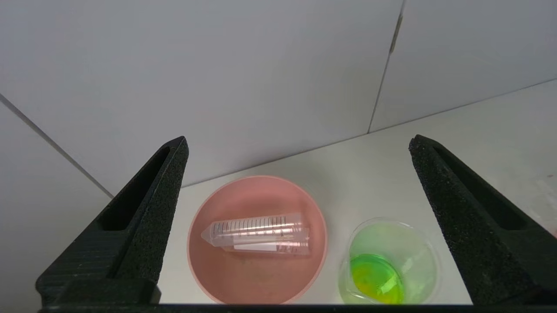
1. Roughly how far is the pink bowl at <257, 282> from the spot at <237, 135> in the actual scene?
185 millimetres
2. Roughly how far is the spot at <383, 222> from the spot at <304, 81> in the actual scene?
183 millimetres
3. Roughly how far is the spot at <404, 105> from the spot at <258, 41> in the actual scene?
270 millimetres
4. Roughly how far is the spot at <87, 72> from the spot at <384, 213> in the actual scene?
378 millimetres
5. Quick one: depth of the spot at <87, 72>?
250 millimetres
6. Report the depth value at the pink bowl at <257, 282>.
329 millimetres
